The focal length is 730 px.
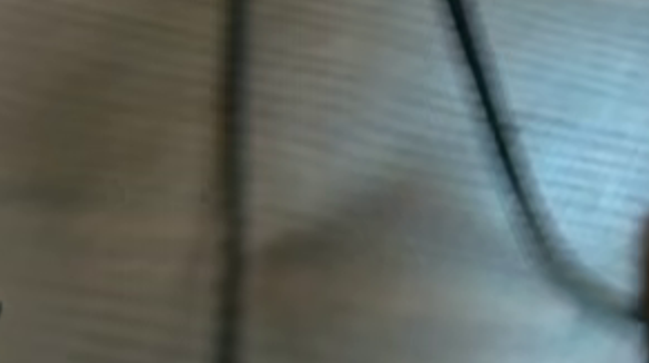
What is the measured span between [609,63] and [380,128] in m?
0.071

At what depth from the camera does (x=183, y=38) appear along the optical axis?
0.214 meters

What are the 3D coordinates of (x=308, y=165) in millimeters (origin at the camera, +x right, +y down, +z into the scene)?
(-4, -5, 214)

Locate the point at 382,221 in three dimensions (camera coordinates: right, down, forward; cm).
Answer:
(1.7, 1.1, 21.4)

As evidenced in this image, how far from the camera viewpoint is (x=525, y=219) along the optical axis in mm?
212

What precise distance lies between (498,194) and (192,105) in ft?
0.307

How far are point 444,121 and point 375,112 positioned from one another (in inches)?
0.81

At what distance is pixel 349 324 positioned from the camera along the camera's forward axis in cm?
21.6

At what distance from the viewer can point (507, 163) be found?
0.211m

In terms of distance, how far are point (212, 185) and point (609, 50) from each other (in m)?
0.124

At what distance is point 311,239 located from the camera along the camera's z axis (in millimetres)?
215

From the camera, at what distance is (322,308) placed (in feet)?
0.709

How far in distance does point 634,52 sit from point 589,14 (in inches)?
0.68

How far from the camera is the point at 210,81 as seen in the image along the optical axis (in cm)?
21.4

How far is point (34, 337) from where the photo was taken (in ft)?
0.724

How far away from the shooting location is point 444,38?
210mm

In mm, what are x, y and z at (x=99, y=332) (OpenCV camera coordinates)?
(-65, 43, 220)

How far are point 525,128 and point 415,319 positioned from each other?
0.064 metres
